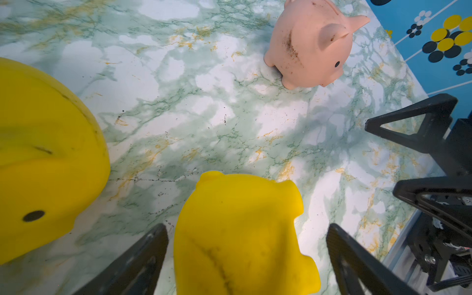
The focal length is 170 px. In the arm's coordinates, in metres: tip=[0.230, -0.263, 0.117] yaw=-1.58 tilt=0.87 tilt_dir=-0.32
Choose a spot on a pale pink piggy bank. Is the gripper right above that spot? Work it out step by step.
Pale pink piggy bank: at (310, 47)
Spot straight below the gripper: (212, 218)
Error right in the picture ~ 0.097 m
Error up in the picture ~ 0.186 m
Picture right, in the arm's axes = (cos(yaw), sin(yaw)) = (cos(-1.58), sin(-1.58)) = (-0.009, -1.000)
Picture up, in the arm's axes = (-sin(yaw), cos(yaw)) = (1.000, -0.009)
Move = error right * picture right + error up * picture up = 0.097 * (-0.009, -1.000) + 0.186 * (1.000, -0.009) = (0.185, -0.099) m
Goal = tip + move = (0.230, -0.263) + (0.185, -0.099) = (0.415, -0.362) m
Length of the move = sqrt(0.185**2 + (-0.099)**2) = 0.210 m
Lined up (within 0.02 m)? 0.210 >= 0.02, so no
